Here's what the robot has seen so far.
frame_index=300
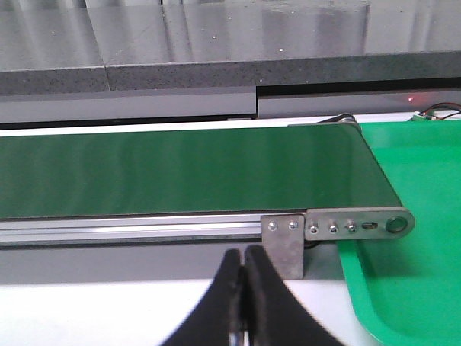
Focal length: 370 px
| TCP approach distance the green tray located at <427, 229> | 8.6 inches |
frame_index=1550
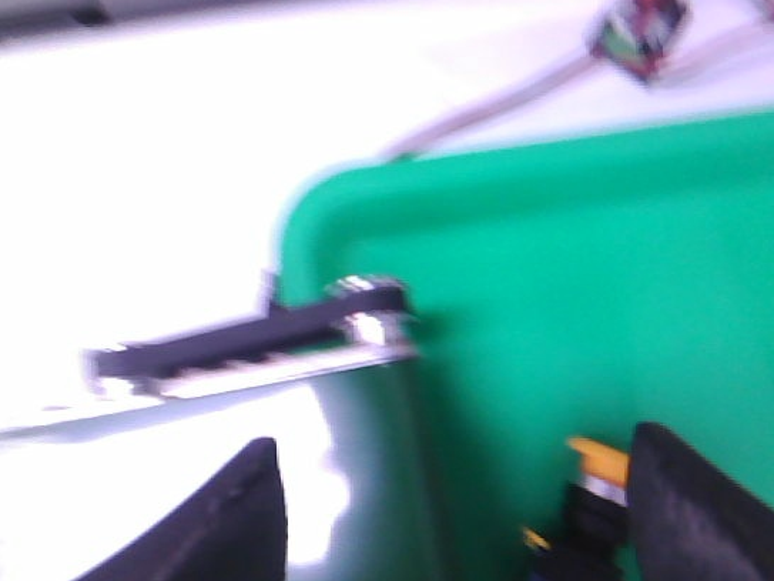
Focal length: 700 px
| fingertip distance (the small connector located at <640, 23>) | 11.1 inches |
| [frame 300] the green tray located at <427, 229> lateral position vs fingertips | right 6.7 inches |
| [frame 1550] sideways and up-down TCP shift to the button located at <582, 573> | right 1.7 inches; down 4.5 inches |
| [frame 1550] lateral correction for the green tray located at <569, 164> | right 1.8 inches |
